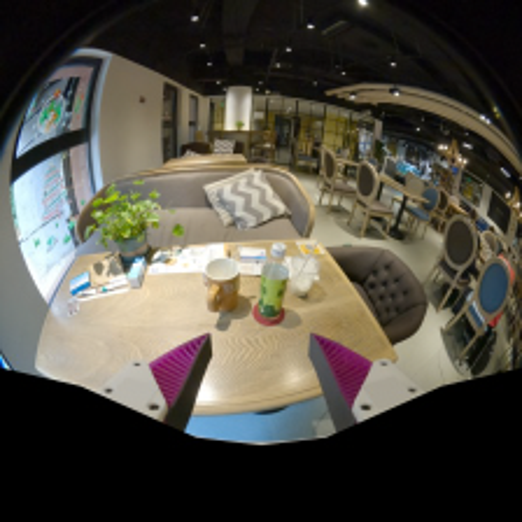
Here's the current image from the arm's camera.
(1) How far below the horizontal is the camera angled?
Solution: 37°
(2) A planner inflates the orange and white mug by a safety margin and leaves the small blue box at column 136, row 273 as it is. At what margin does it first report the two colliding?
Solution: 0.246 m
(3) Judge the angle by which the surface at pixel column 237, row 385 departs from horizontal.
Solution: 0°
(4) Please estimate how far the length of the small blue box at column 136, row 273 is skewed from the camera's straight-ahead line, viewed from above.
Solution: 16°
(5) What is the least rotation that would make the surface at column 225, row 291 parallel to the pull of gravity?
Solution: 2°
